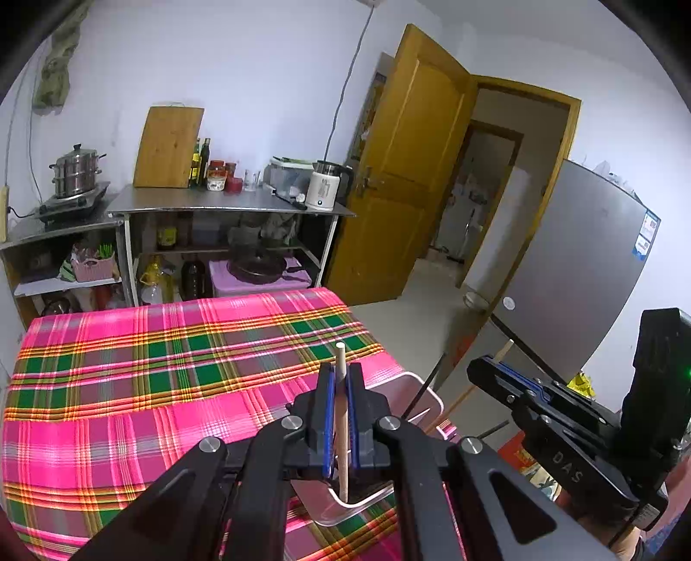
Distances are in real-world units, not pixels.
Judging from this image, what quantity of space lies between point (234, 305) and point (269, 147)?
1.209 metres

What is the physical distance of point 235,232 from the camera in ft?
4.545

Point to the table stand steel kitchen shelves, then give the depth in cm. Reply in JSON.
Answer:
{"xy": [225, 207], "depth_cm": 97.0}

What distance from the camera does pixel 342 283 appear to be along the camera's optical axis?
5.753 ft

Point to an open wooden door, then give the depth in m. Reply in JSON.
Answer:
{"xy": [410, 173], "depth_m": 1.504}

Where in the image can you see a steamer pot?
(78, 173)

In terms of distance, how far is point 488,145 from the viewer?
2.531 meters

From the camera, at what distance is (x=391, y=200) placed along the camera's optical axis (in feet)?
5.106

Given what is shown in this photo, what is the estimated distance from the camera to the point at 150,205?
0.811 meters

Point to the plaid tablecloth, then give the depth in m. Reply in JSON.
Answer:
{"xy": [151, 389], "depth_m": 0.301}

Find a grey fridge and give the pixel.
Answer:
(575, 268)

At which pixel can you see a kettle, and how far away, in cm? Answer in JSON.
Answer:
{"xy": [324, 186], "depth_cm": 117.5}

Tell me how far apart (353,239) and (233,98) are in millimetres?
1111

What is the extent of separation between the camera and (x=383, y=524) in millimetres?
240

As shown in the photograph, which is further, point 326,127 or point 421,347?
point 421,347

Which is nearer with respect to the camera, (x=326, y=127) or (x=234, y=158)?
(x=234, y=158)

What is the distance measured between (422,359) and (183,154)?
1877 millimetres

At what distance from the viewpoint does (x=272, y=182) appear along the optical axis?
135.4cm

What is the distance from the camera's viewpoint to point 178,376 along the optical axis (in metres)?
0.336

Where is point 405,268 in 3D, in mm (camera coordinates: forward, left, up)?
(2077, -502, 270)

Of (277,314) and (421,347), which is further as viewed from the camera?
(421,347)

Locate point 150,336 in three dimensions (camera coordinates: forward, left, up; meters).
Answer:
(0.379, 0.341, -0.061)

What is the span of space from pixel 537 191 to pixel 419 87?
1.771 m
